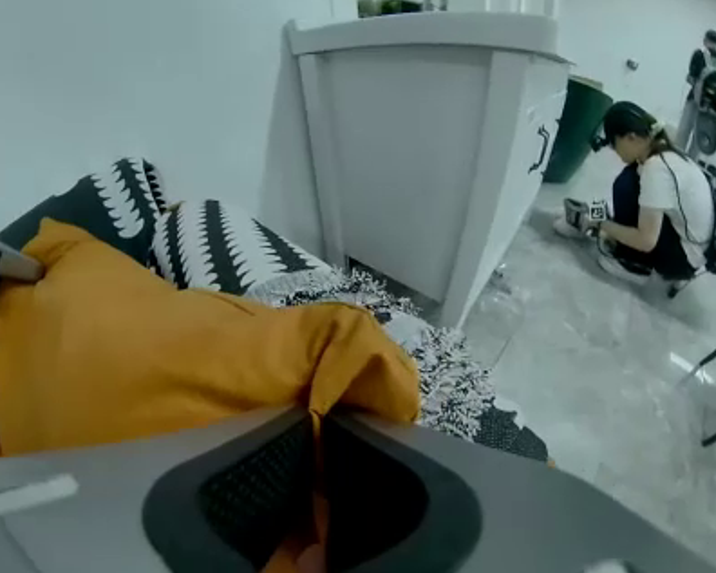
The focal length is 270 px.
Relative to the camera, point (489, 178) sits at a depth of 420 mm.
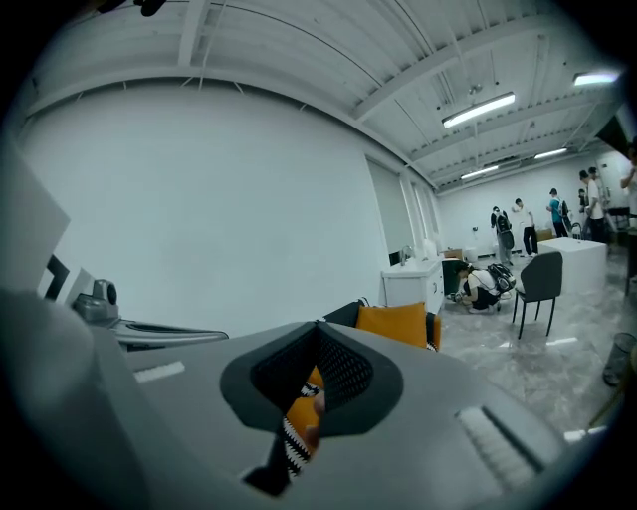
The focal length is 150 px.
Relative to the camera, point (417, 313) sits at a depth of 892 mm.
